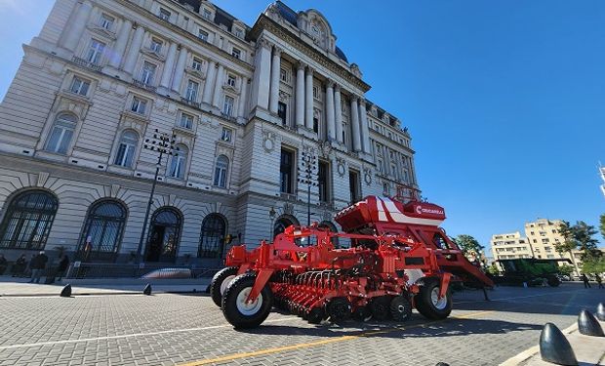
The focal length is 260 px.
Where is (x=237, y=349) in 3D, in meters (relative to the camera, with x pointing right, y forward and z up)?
(-1.04, 4.09, -2.67)

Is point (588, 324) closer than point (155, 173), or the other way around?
point (588, 324)

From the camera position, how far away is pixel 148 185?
20.2 metres

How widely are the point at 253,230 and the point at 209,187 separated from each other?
223 inches

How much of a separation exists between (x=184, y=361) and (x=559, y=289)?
2949cm

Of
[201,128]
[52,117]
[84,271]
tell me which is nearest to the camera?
[84,271]

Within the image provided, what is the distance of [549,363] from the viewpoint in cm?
341

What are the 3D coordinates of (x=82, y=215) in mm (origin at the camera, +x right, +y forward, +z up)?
(-15030, 17469, -2200)

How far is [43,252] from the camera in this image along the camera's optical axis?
14.7 m

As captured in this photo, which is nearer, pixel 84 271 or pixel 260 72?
pixel 84 271

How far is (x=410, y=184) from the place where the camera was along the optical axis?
50.0 m

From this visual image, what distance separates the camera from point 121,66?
22.2 metres

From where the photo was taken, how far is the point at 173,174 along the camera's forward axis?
2220 centimetres

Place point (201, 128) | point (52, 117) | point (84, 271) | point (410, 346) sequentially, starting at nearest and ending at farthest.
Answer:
point (410, 346)
point (84, 271)
point (52, 117)
point (201, 128)

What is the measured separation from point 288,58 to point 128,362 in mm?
34432

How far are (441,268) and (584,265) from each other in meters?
59.4

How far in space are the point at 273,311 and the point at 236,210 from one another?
56.4ft

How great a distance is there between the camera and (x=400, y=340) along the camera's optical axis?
497 centimetres

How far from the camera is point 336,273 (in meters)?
6.64

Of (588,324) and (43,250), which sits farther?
(43,250)

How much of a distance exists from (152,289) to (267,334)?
35.6ft

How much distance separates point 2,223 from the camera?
50.8ft

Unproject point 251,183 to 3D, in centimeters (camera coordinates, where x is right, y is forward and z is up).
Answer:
(-469, 2341, 0)
